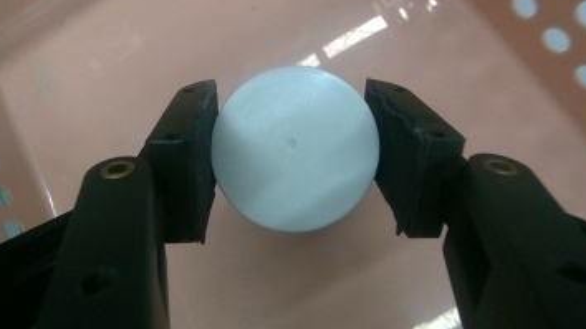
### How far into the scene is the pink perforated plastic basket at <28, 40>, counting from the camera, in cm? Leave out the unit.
17.1

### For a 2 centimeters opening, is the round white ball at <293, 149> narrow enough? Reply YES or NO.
NO.

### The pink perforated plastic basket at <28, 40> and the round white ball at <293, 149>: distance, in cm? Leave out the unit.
15.8

